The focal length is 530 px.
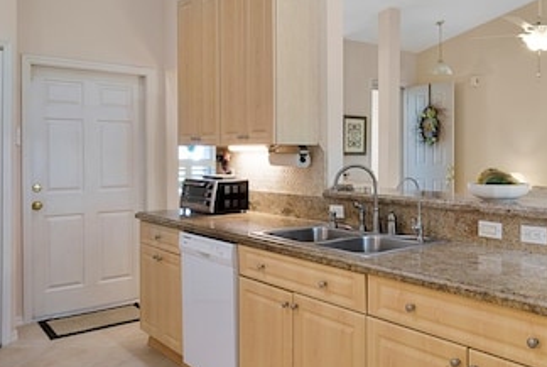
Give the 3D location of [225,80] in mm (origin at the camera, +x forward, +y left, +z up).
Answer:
(3568, 301, 681)

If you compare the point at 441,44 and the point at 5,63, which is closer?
the point at 5,63

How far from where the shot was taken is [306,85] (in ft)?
10.7

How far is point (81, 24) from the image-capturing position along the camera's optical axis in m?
4.57

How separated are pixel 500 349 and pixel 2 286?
3552 millimetres

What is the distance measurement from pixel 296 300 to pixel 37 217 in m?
2.90

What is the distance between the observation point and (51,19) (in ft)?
14.6

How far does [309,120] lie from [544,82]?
4.68 m

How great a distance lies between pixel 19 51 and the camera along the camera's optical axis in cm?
432

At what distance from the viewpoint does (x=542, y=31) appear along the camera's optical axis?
4515mm

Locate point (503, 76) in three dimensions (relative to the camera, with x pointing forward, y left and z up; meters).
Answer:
(6.90, -3.17, 1.47)

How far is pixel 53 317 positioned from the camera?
4.61 metres

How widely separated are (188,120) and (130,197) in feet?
4.09

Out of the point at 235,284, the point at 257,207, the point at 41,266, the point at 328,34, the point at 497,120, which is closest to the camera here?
the point at 235,284

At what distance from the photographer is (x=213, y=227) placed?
3050 mm

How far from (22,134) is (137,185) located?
38.8 inches

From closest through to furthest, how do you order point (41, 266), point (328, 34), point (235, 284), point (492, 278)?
point (492, 278), point (235, 284), point (328, 34), point (41, 266)

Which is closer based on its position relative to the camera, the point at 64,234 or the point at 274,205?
the point at 274,205

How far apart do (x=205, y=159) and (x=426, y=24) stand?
13.1 ft

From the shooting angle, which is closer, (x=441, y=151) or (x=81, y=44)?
(x=81, y=44)

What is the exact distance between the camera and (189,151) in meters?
4.85

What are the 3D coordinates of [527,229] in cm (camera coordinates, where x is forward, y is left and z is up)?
(204, -103, -19)

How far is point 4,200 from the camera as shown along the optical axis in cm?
398
